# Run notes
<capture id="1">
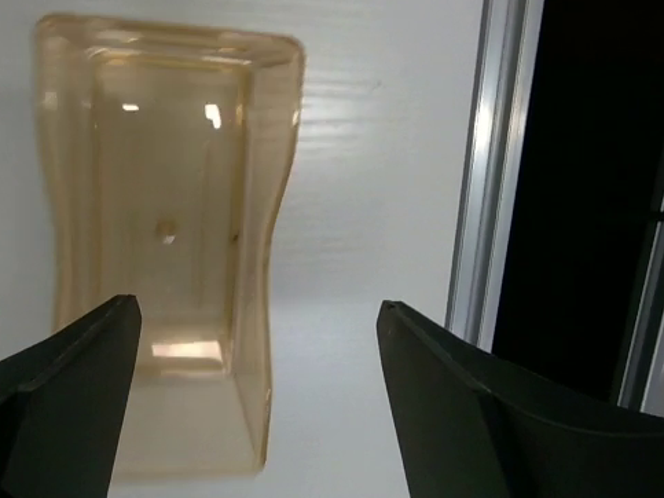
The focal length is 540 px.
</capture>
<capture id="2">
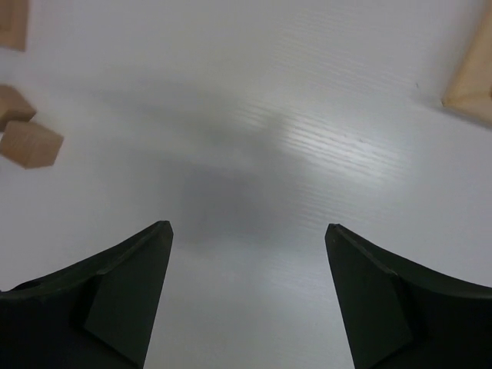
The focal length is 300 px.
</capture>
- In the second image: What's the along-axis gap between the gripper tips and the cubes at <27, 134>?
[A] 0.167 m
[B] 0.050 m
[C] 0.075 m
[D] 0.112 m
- D
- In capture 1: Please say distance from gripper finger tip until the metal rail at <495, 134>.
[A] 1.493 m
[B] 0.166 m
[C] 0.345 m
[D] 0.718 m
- B
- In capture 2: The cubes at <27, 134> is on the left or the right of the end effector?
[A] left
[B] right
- A
